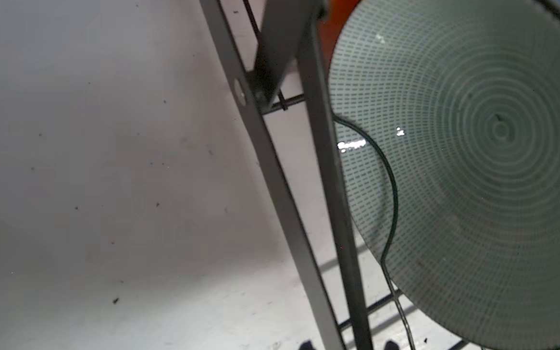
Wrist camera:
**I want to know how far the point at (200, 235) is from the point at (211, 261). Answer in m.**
around 0.012 m

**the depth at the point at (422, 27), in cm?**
around 9.5 cm

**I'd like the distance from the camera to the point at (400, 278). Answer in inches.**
around 5.0 in

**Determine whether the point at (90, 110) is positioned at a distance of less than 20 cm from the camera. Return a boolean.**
true

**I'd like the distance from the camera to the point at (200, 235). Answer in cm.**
around 15.3 cm

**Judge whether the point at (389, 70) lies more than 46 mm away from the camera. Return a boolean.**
true

